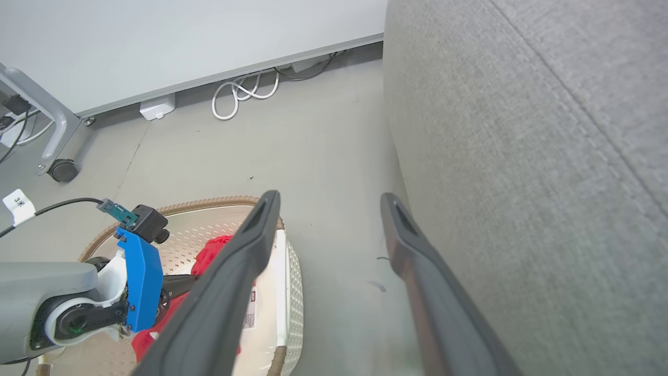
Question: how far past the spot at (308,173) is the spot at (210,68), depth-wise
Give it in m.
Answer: 0.113 meters.

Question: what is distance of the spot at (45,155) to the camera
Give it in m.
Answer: 0.624 meters.

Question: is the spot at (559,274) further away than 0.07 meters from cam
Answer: Yes.

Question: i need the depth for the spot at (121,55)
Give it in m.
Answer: 0.585 meters.

